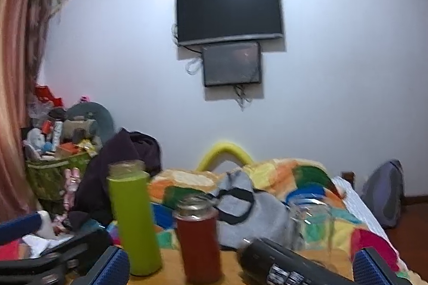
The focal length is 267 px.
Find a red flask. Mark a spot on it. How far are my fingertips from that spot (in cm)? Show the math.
Where the fingertips would meet: at (241, 248), depth ≈ 12.9 cm
Red flask: at (198, 241), depth ≈ 35.8 cm
Forward = object depth − fingertip depth = 35.8 − 12.9 = 22.9 cm
Right of the fingertips ≈ -5.7 cm
Down from the fingertips ≈ 5.5 cm
Total distance = √(forward² + right² + down²) = √(22.9² + (-5.7)² + 5.5²) = 24.2 cm
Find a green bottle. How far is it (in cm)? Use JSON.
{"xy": [135, 221], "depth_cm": 37.8}
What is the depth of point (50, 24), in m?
1.721
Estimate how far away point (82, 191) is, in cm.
107.0
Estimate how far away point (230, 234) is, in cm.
60.5
